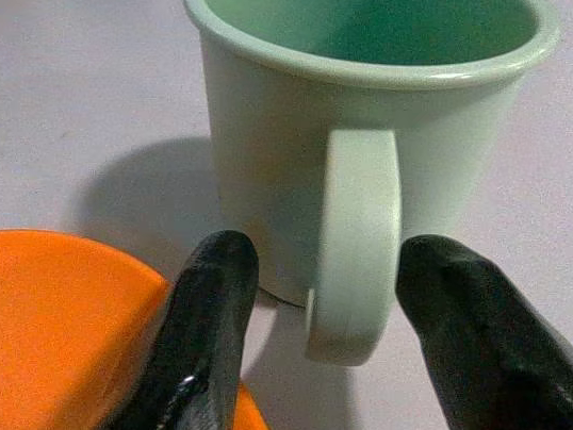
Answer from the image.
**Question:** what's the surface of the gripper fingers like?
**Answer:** they're dark and a bit wrinkled or bumpy, with some shiny spots.

**Question:** which of the spot at 76,167 and the spot at 369,102 does the camera see from farther away
Answer in JSON.
**Answer:** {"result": "spot at 76,167"}

**Question:** From this vantage point, how far off is the spot at 340,266, in cm? Answer in JSON.
**Answer:** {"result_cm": 6.9}

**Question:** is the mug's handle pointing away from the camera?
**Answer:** no, it's facing the camera

**Question:** Need the farther of the spot at 298,413 and the pale green mug at 369,114 from the camera. Answer in JSON.
**Answer:** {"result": "spot at 298,413"}

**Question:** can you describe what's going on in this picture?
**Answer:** a pale green mug sits on a light surface with its handle between two dark gripper fingers. part of a round orange dish-like object shows in the lower left, and the mug casts a soft shadow on the surface.

**Question:** How far off is the spot at 272,195 from whoever took this picture, in cm? Answer in JSON.
**Answer:** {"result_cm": 10.5}

